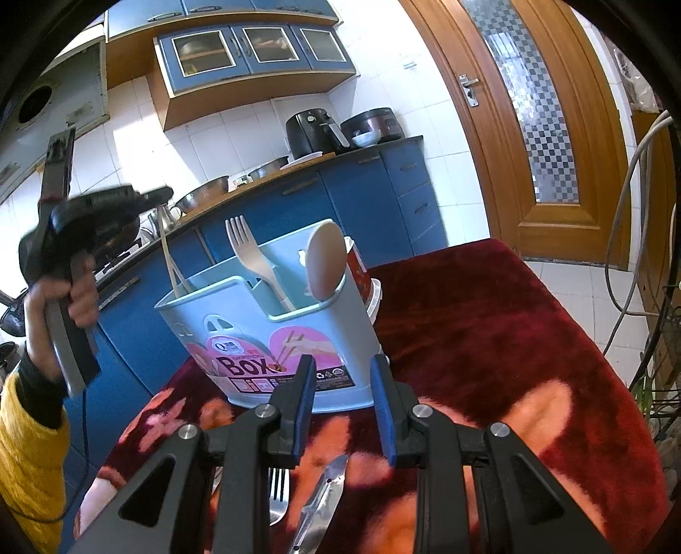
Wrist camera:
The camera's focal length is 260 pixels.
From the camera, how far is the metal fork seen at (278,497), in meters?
0.141 meters

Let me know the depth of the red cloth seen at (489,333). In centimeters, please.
21.6 centimeters

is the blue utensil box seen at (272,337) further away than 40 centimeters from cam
no

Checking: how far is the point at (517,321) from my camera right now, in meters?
0.209 meters

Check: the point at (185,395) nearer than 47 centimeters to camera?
yes

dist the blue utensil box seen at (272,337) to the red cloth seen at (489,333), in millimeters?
191 millimeters

